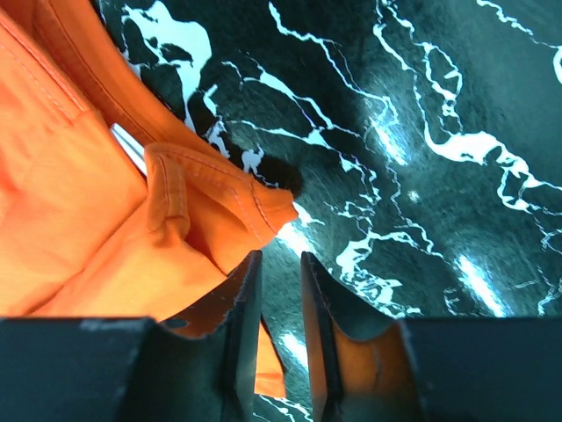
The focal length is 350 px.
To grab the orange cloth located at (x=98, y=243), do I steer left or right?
Left.
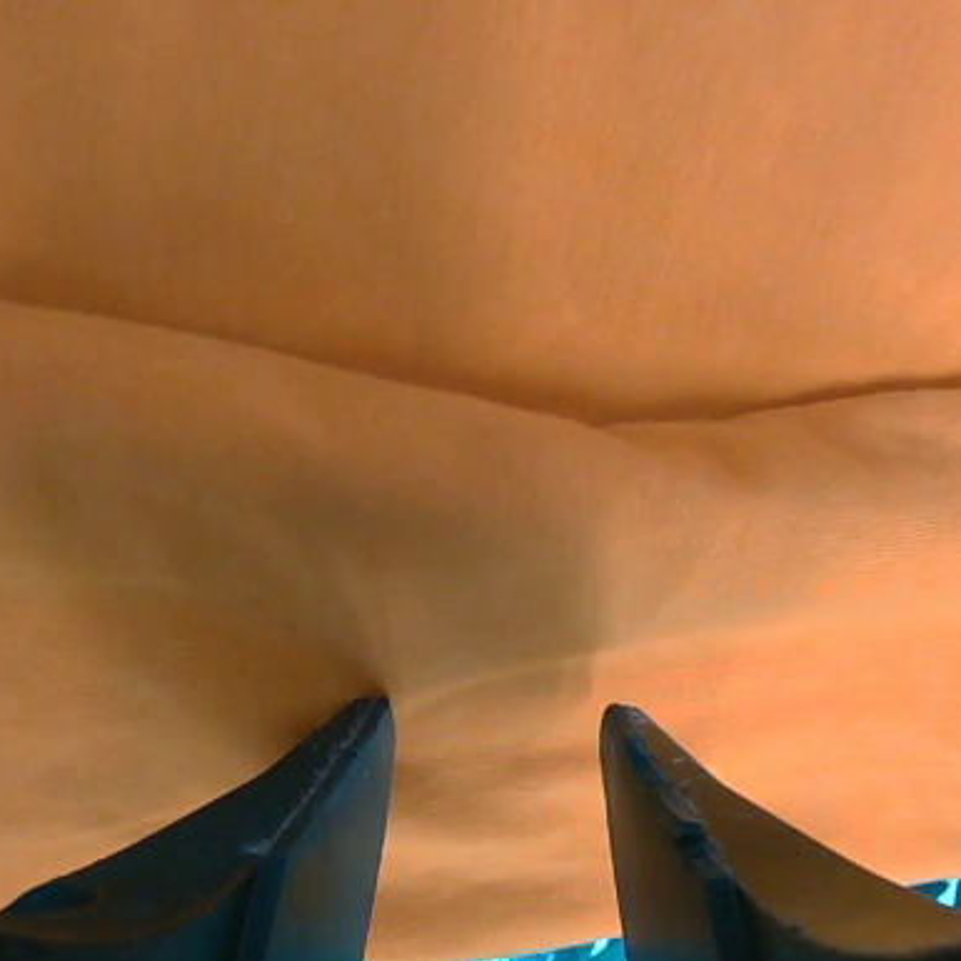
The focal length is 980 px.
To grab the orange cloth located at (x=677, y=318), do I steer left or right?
Right.
